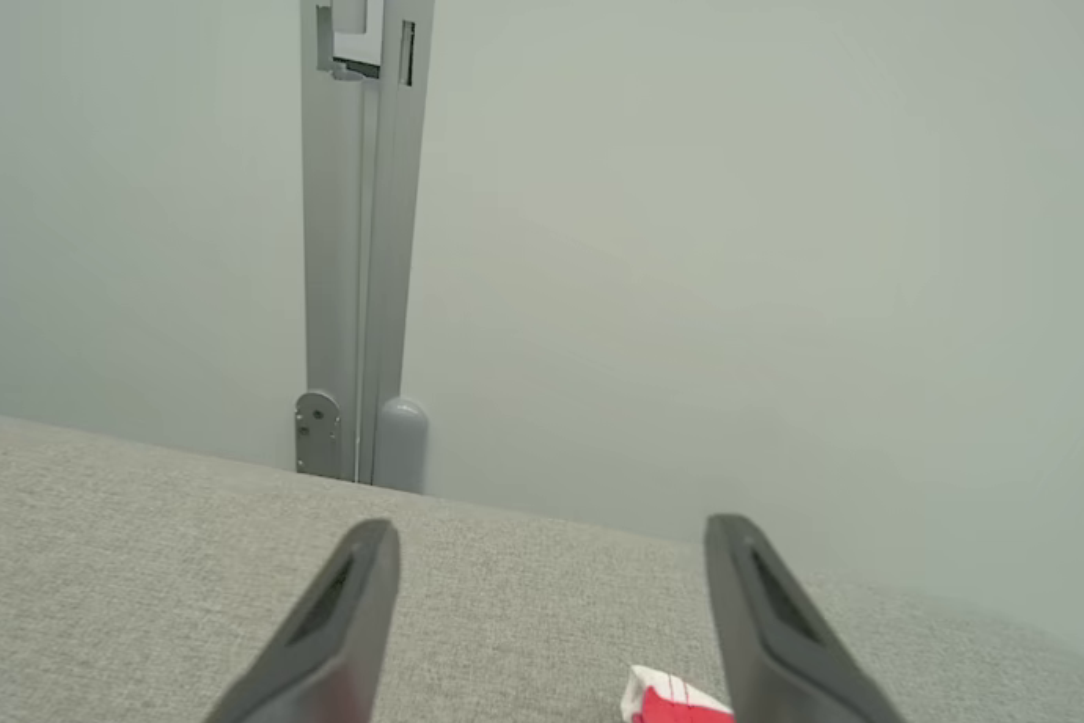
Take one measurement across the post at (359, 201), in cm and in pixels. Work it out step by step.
Physical size ≈ 7.7 cm
Endpoints: (303, 200), (416, 203)
Size in the image = √((416 - 303)² + (203 - 200)²) = 113 px
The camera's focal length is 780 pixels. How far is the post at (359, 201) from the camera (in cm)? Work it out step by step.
Depth = focal length · physical size / size in the image = 780 · 7.7 / 113 = 53.2 cm
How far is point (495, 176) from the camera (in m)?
0.509
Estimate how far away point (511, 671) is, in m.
0.262
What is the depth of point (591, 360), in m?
0.577
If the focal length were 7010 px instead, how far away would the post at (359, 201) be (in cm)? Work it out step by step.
Depth = focal length · physical size / size in the image = 7010 · 7.7 / 113 = 477.7 cm
